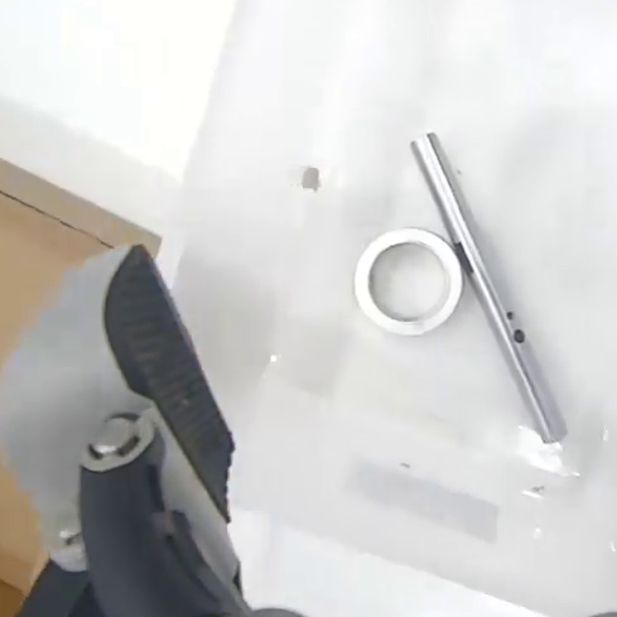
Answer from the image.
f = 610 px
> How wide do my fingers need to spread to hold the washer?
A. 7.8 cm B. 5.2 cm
B
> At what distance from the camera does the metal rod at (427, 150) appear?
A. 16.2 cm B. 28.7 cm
B
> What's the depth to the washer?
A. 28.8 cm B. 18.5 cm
A
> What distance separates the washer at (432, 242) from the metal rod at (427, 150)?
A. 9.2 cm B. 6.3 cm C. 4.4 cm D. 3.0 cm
C
